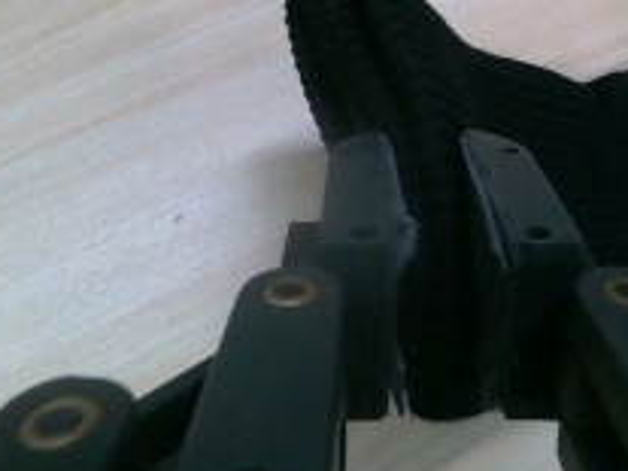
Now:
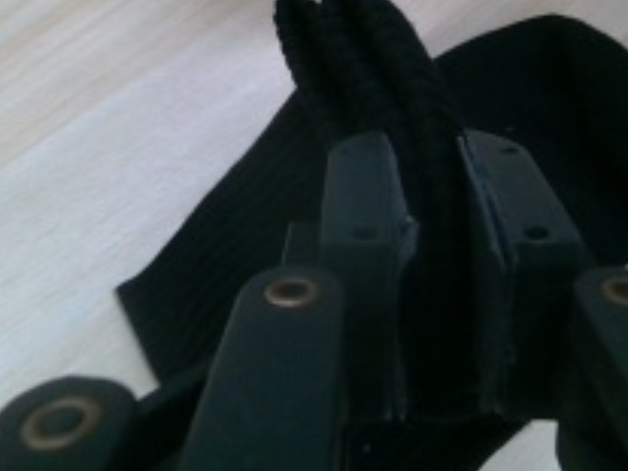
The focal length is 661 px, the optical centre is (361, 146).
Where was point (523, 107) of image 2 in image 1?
out of view
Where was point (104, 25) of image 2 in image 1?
out of view
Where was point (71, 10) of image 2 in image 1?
out of view
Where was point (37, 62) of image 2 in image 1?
out of view
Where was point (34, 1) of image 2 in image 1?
out of view
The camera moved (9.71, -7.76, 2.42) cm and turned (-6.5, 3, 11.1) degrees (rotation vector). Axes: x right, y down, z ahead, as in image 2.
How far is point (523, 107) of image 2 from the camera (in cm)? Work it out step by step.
Match in image 1: out of view, so can't triangulate
Depth: about 19.0 cm
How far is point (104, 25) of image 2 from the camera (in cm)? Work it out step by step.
Match in image 1: out of view, so can't triangulate
Depth: about 18.5 cm
